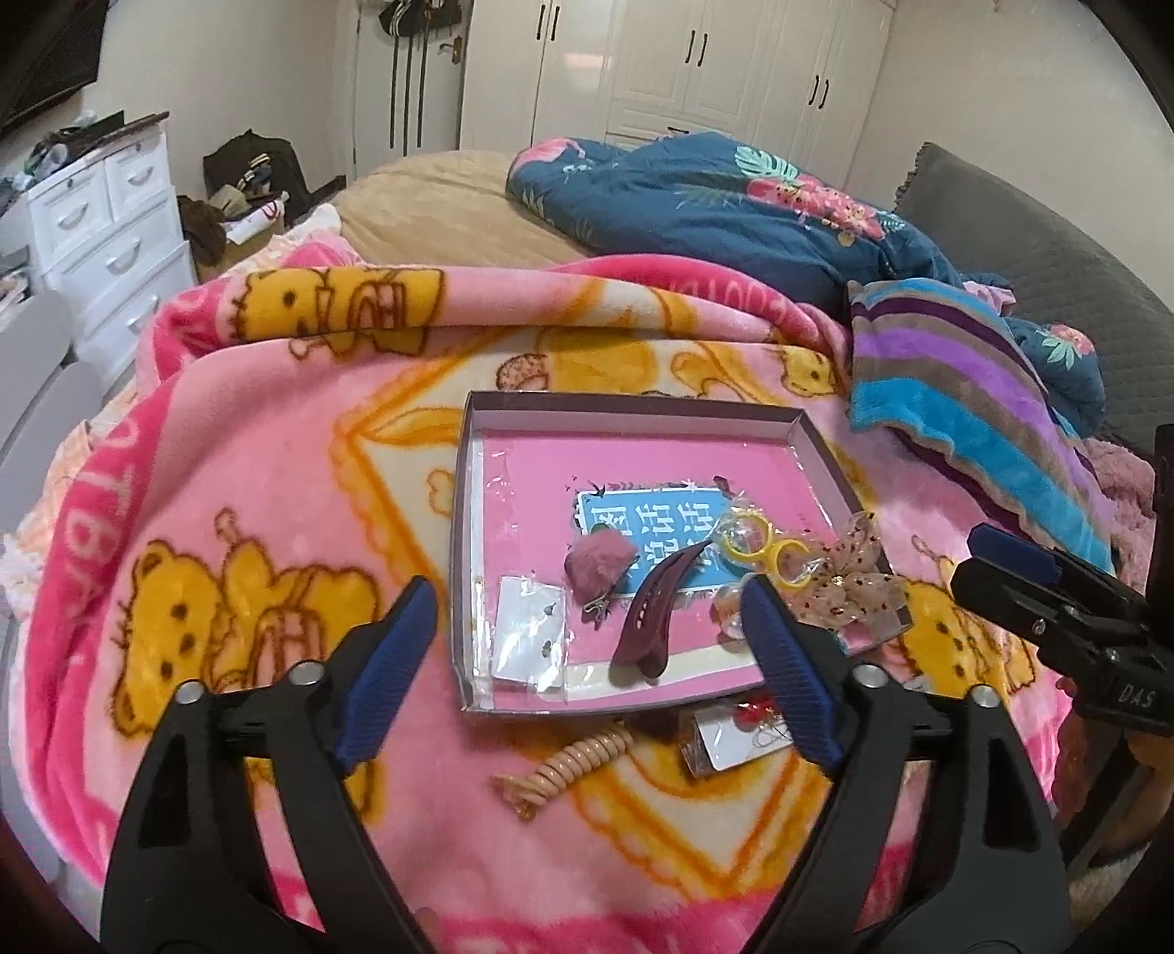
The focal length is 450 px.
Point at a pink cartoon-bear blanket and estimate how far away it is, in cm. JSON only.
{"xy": [275, 485], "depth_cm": 27.7}
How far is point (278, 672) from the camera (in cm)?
19.8
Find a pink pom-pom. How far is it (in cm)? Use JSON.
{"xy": [601, 558], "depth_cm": 25.9}
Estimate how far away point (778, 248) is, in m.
0.518
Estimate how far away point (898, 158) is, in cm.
171.6
